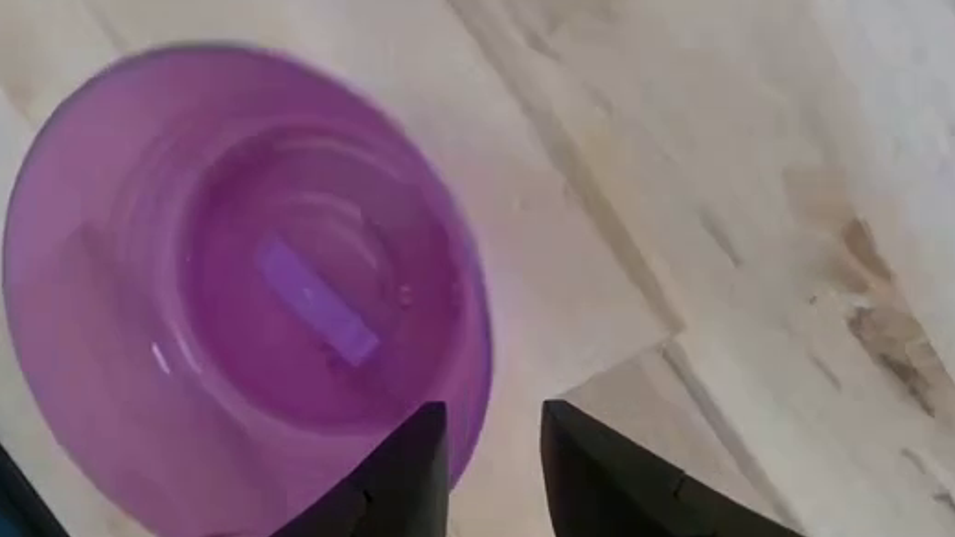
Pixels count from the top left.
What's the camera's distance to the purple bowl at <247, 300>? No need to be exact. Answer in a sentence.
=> The purple bowl at <247, 300> is at a depth of 178 millimeters.
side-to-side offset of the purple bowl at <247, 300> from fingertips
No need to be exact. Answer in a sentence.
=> The left/right displacement of the purple bowl at <247, 300> relative to the tool tip is 69 millimeters left.
